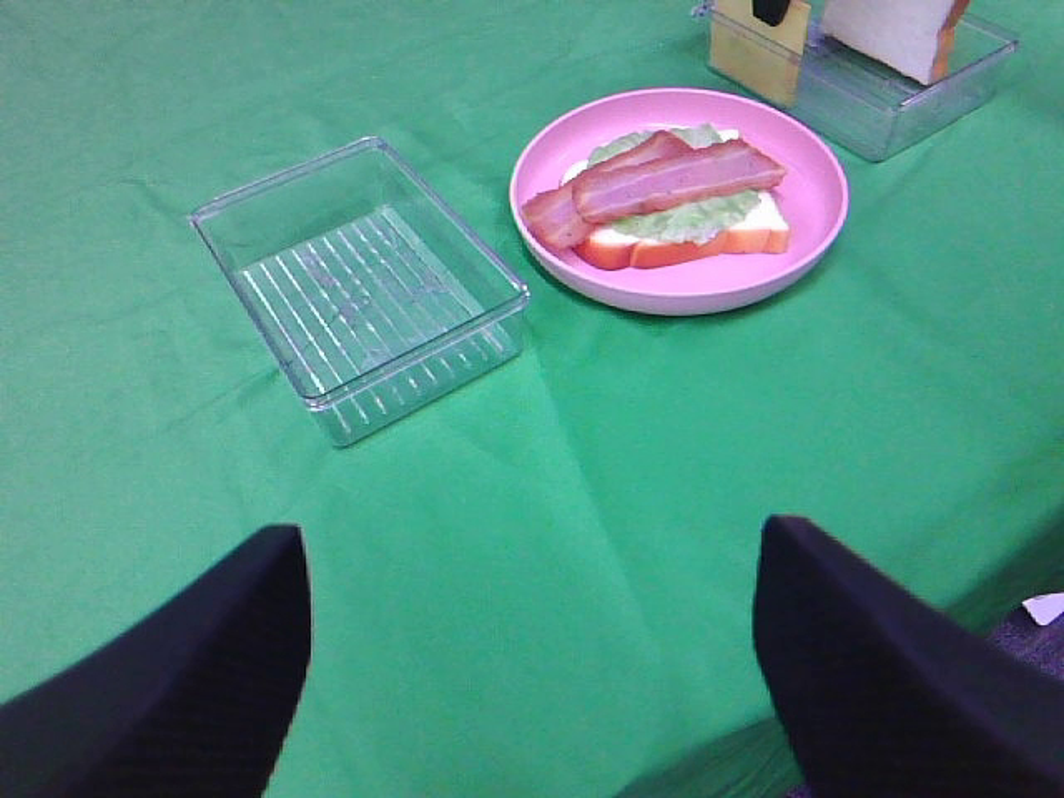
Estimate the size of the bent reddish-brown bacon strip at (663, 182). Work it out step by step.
Physical size ≈ 13.5 cm
Opposite edges: (572, 202), (772, 159)
Size in pixels = √((772 − 572)² + (202 − 159)²) = 205 px
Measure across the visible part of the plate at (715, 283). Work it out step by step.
Physical size ≈ 20.8 cm
Opposite edges: (511, 201), (847, 201)
Size in pixels = 847 − 511 = 336 px
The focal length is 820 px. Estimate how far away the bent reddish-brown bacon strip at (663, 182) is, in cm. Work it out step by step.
Distance = focal length × physical size ÷ size in pixels = 820 × 13.5 ÷ 205 = 54.0 cm
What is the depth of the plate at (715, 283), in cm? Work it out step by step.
Distance = focal length × physical size ÷ size in pixels = 820 × 20.8 ÷ 336 = 50.8 cm
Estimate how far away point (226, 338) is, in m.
0.502
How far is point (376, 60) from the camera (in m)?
0.709
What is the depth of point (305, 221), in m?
0.551
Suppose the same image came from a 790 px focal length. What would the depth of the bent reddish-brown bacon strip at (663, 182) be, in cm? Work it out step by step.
Distance = focal length × physical size ÷ size in pixels = 790 × 13.5 ÷ 205 = 52.0 cm
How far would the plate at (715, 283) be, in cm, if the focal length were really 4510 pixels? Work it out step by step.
Distance = focal length × physical size ÷ size in pixels = 4510 × 20.8 ÷ 336 = 279.2 cm
